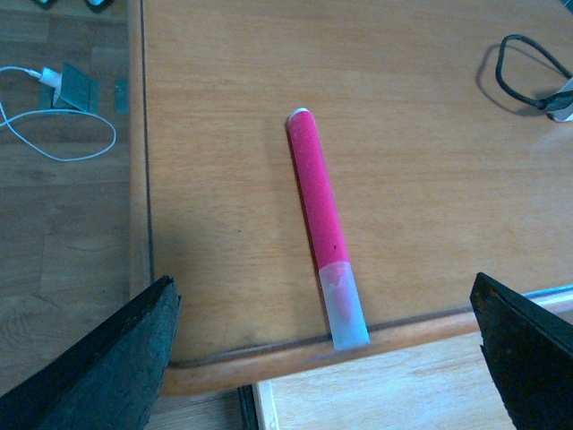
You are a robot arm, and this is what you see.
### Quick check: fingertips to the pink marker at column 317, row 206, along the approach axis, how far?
About 7.7 cm, forward only.

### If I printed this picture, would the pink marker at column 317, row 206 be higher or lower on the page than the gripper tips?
In the picture, the pink marker at column 317, row 206 appears higher than the gripper tips.

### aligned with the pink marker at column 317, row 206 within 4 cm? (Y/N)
Y

